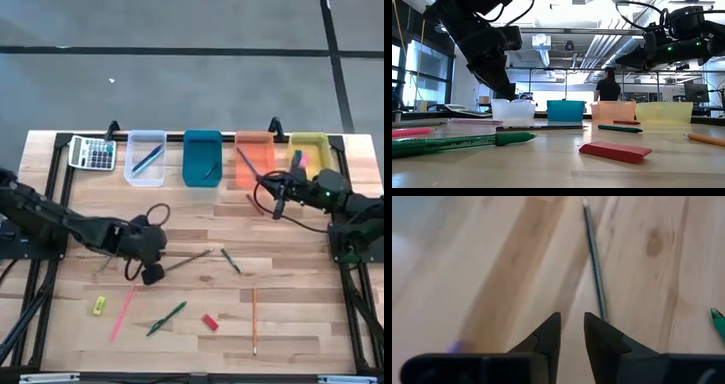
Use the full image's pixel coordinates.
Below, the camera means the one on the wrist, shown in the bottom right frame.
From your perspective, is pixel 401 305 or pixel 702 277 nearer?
pixel 401 305

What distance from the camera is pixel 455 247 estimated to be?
17.4cm

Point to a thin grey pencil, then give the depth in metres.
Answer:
[594,269], 0.175 metres

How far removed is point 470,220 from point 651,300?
0.690 feet

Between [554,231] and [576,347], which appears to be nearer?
[576,347]

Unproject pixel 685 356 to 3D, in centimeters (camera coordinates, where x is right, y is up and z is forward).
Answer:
(2.7, -1.4, 3.6)

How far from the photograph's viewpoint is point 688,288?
0.175 metres

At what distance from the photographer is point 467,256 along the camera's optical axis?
0.565 ft

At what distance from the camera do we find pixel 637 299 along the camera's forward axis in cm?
17.0

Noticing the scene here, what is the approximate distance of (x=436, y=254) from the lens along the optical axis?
171 millimetres

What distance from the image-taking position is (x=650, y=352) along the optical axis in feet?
0.195

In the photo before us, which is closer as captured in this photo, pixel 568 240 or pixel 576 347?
pixel 576 347

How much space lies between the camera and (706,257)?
186 millimetres

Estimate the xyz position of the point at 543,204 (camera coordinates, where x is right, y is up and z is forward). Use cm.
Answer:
(-1.9, 10.0, 19.2)

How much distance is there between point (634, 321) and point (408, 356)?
0.686ft

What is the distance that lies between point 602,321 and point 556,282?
0.088m

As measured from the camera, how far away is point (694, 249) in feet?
0.615

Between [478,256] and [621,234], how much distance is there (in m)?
0.155
